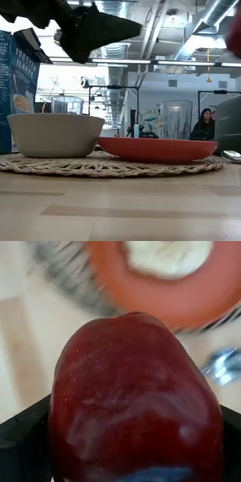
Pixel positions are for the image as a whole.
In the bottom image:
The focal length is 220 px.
range to the red apple seen at <136, 395>: 6.4 cm
